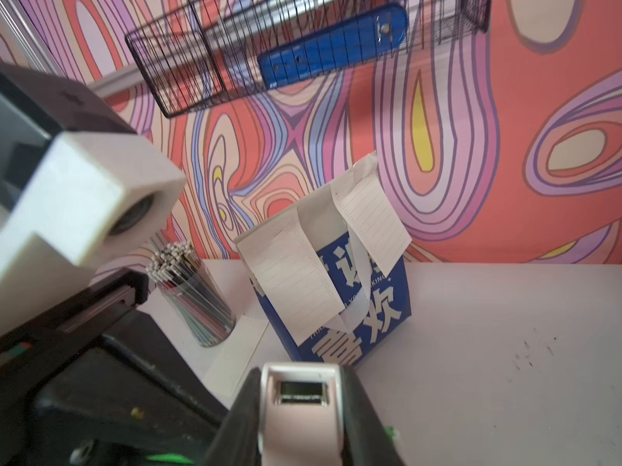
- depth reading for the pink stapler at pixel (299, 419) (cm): 8.0
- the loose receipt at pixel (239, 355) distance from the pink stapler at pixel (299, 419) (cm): 44.2
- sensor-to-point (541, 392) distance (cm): 32.2
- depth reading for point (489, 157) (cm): 42.6
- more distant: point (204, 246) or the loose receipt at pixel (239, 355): point (204, 246)
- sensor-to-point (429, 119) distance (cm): 42.8
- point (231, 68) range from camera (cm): 46.3
